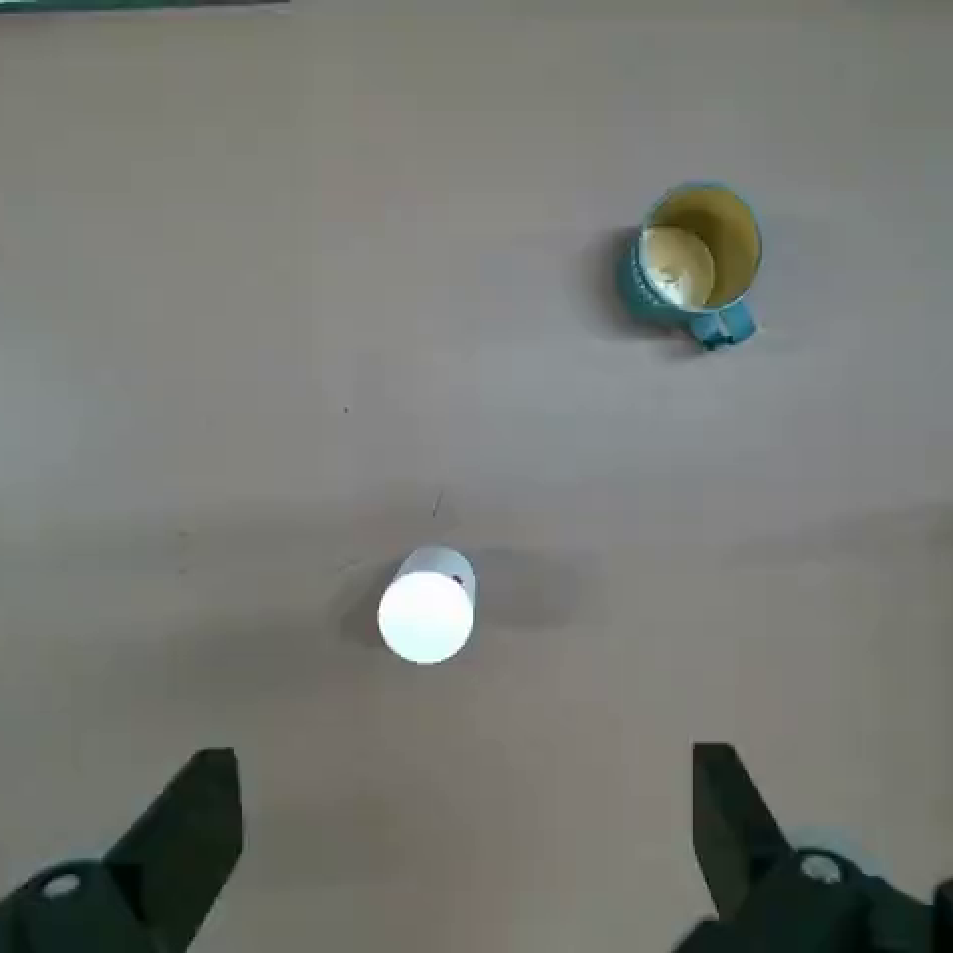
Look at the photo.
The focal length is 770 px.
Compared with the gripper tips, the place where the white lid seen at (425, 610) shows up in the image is higher.
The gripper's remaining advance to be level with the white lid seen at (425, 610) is 31 centimetres.
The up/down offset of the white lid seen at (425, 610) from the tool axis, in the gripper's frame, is 6 centimetres down.
